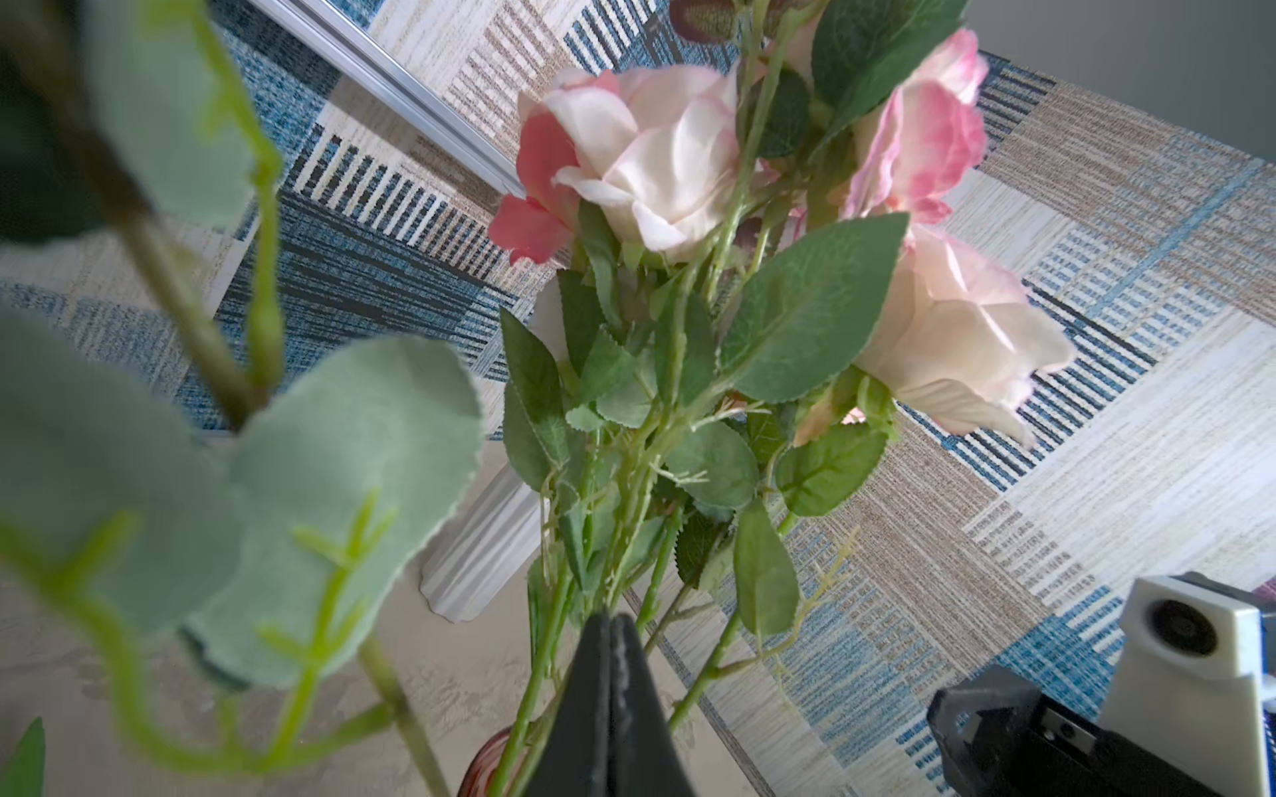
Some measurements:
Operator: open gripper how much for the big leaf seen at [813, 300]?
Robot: 3 centimeters
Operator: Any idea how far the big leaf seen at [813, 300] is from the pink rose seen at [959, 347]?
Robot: 7 centimeters
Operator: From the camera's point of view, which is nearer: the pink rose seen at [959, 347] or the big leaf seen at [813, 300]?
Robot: the big leaf
